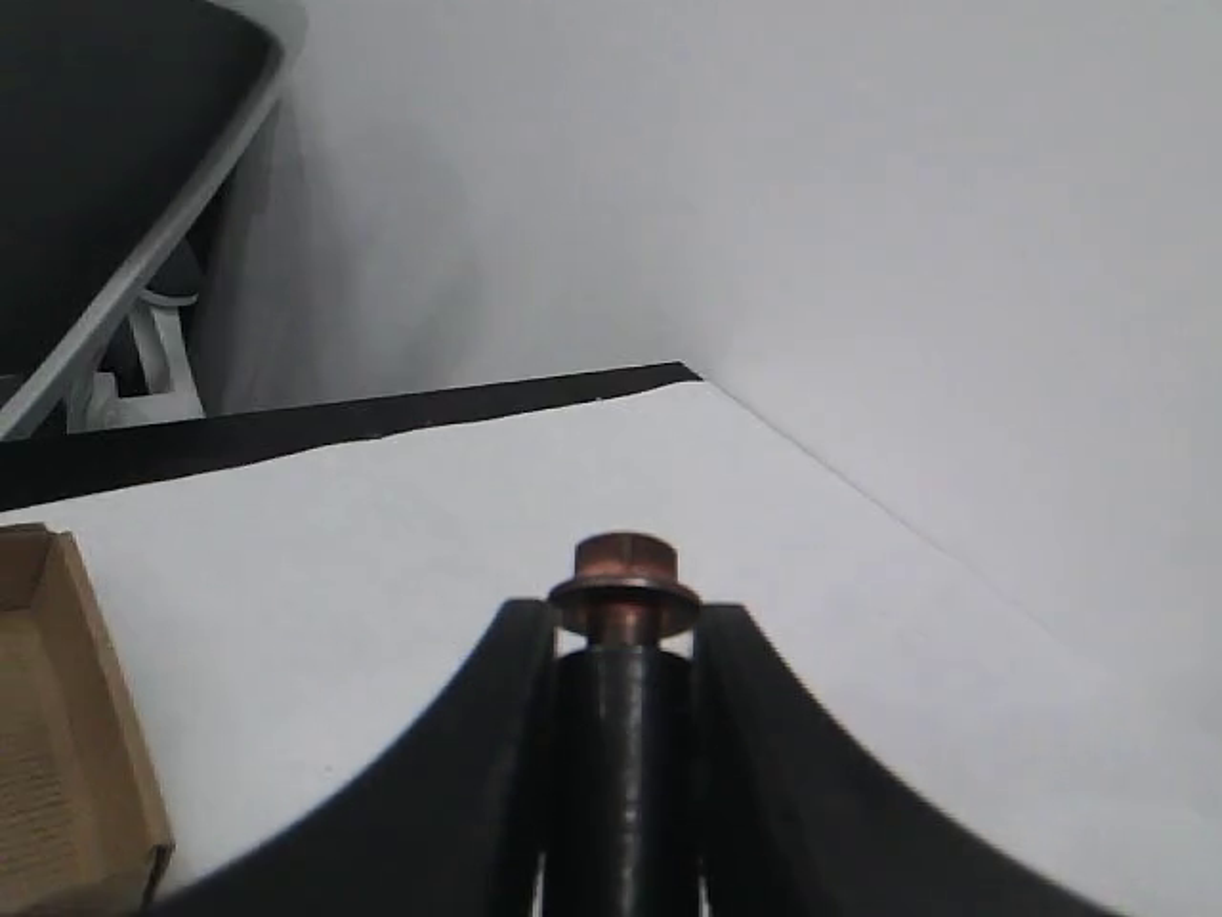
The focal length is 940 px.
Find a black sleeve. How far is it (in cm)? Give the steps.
Position in the image: (621, 765)
Opposite edges: (552, 781), (692, 781)
Apparent span = 692 − 552 = 140 px
Actual span ≈ 1.6 cm
Distance from the camera = focal length × actual span ÷ apparent span = 940 × 1.6 ÷ 140 = 10.7 cm
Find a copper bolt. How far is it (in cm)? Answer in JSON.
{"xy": [625, 579], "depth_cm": 11.1}
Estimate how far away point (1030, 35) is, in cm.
61.3
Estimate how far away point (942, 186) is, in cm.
67.4
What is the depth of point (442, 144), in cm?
98.1
